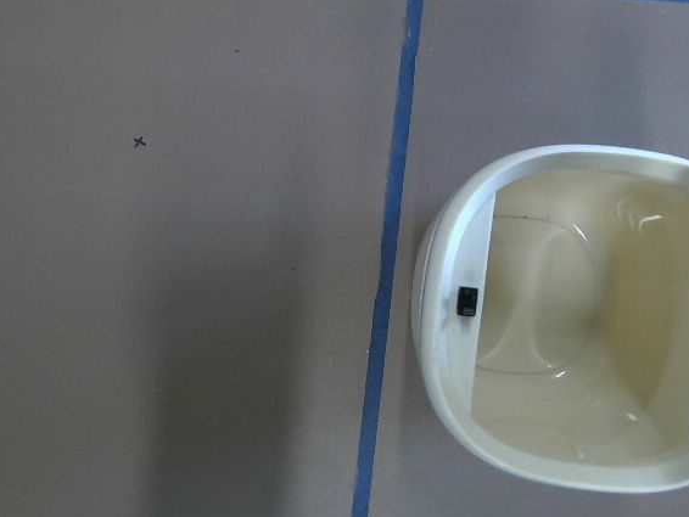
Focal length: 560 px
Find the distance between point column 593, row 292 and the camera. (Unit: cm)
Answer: 34.7 cm
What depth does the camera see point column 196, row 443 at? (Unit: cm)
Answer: 36.4 cm
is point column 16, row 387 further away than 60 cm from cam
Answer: no
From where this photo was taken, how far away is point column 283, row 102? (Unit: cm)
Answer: 35.9 cm
